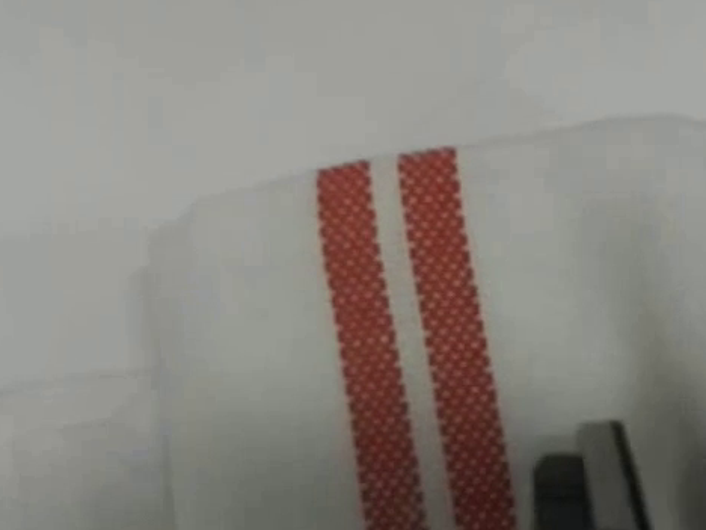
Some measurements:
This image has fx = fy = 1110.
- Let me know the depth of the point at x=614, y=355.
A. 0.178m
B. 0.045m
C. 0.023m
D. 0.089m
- A
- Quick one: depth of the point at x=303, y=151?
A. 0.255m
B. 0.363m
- A
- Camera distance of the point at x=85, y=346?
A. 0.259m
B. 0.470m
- A
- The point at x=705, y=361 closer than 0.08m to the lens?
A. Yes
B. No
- B
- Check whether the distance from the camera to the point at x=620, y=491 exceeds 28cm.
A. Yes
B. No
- B
